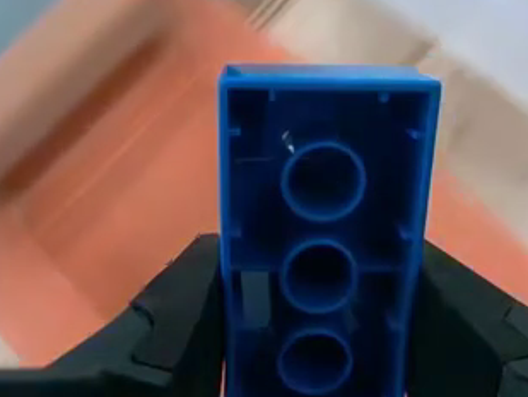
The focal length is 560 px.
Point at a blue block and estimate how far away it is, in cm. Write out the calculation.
Position in the image: (328, 127)
Opposite edges: (222, 256), (421, 256)
Apparent span = 421 − 222 = 199 px
True span ≈ 3.0 cm
Depth = focal length × true span ÷ apparent span = 560 × 3.0 ÷ 199 = 8.4 cm
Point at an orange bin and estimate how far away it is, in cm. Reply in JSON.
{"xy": [55, 171], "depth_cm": 24.9}
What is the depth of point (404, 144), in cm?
8.4
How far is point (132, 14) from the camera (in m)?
0.230
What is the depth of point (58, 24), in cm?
20.7
